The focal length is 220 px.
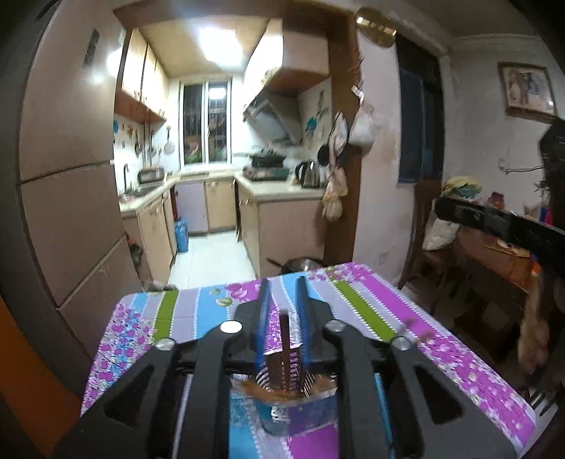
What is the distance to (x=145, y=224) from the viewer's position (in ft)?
4.188

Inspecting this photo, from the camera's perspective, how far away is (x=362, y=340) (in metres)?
0.067

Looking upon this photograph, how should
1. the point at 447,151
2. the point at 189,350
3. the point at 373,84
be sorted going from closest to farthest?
1. the point at 189,350
2. the point at 373,84
3. the point at 447,151

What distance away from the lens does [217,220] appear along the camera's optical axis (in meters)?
2.756

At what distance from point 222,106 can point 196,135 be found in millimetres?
583

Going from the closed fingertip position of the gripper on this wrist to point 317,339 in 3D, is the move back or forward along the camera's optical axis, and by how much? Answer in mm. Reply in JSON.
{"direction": "back", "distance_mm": 57}

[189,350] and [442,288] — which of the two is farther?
[442,288]

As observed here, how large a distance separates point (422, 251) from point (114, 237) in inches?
76.85

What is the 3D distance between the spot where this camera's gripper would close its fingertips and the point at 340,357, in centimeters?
7.1

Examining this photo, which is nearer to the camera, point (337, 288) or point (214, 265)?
point (337, 288)

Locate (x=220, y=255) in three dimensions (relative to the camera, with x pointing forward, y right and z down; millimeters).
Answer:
(2259, -672, 237)

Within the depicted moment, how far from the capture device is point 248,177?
2028 millimetres

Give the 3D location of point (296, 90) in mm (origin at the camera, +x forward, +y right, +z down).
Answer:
(1634, 118, -1278)

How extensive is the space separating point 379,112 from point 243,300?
130.3 centimetres

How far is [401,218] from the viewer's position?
1.471 m

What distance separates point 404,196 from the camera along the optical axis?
1410 mm

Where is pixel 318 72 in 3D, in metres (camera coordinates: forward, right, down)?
(1.175, 0.238, -1.104)

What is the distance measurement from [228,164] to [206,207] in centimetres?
80.9

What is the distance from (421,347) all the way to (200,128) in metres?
3.343

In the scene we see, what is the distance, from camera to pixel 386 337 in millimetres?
375

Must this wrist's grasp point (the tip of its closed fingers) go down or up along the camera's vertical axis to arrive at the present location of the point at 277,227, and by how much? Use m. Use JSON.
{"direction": "up", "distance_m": 0.079}

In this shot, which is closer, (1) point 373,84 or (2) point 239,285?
(2) point 239,285

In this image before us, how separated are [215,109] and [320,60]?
210.7cm

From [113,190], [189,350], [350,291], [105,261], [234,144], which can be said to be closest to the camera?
[189,350]

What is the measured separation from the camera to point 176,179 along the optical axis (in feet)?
8.015

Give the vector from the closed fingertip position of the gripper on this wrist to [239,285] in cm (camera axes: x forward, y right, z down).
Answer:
(44.1, -11.8, 10.5)

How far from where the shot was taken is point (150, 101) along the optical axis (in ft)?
5.111
